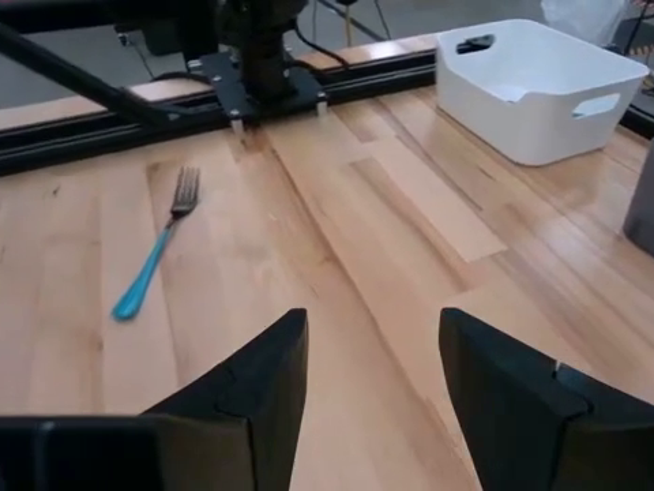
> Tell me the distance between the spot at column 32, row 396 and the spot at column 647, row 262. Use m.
0.458 metres
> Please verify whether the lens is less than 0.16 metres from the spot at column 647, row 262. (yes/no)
No
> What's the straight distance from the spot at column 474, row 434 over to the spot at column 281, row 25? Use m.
0.493 metres
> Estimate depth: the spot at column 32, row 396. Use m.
0.284 metres
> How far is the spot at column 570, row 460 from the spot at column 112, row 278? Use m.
0.364 metres
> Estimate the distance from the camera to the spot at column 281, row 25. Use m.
0.486 metres
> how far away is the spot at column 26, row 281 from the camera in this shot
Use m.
0.361 metres
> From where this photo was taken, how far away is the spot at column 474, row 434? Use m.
0.087 metres
